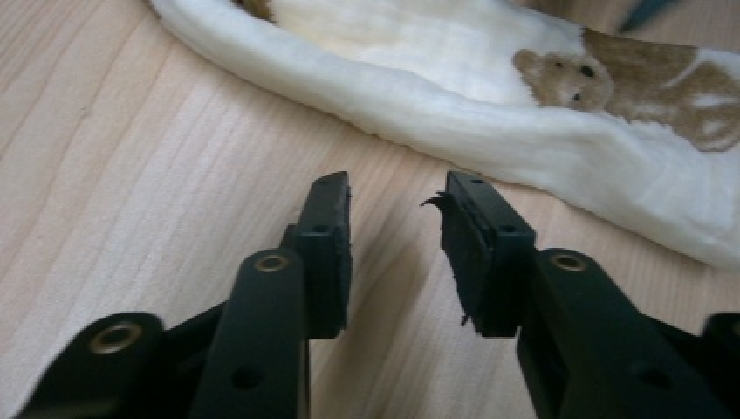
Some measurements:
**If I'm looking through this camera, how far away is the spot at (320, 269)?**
7.5 centimeters

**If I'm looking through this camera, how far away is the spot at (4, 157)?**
11.4 centimeters

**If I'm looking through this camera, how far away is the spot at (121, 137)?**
12.0 centimeters

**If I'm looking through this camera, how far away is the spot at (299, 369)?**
5.1 centimeters

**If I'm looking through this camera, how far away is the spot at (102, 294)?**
10.7 centimeters

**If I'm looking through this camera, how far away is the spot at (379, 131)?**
12.5 centimeters

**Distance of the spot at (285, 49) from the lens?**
11.8 centimeters

